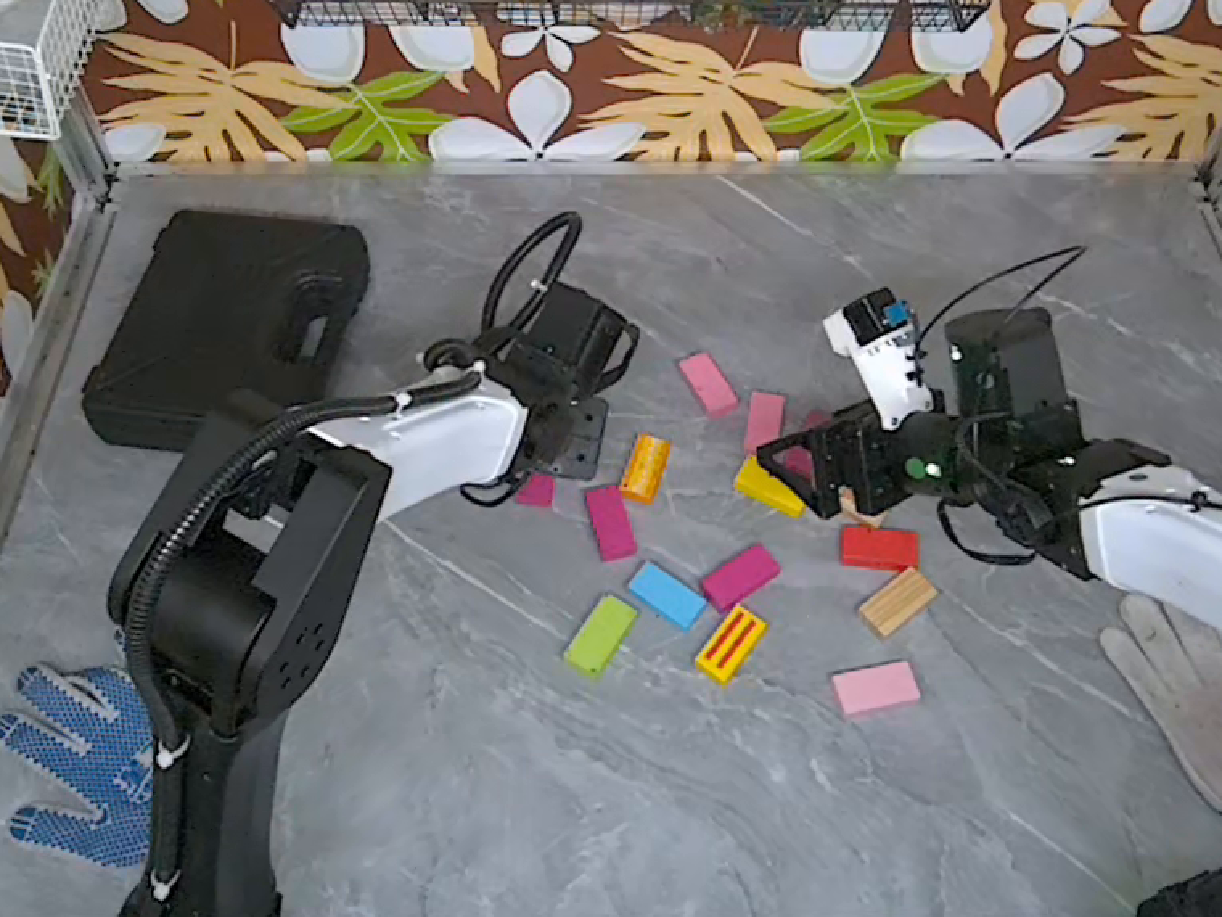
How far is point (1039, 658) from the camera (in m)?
0.907
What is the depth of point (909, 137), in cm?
124.6
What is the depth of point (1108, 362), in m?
1.088
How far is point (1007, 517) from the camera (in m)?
0.699
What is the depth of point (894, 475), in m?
0.805
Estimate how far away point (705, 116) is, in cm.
122.3
